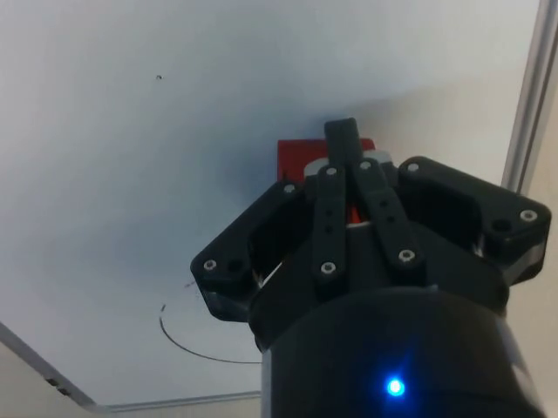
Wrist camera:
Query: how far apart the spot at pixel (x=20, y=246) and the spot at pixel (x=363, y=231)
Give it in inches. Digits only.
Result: 10.5
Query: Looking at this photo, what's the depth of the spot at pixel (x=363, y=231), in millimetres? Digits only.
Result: 152
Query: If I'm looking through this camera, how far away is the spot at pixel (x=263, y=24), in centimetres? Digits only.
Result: 22.6
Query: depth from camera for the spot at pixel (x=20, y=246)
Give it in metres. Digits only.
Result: 0.341
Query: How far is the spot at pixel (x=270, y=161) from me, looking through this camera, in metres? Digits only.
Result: 0.288
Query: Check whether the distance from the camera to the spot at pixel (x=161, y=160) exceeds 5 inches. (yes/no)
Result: yes
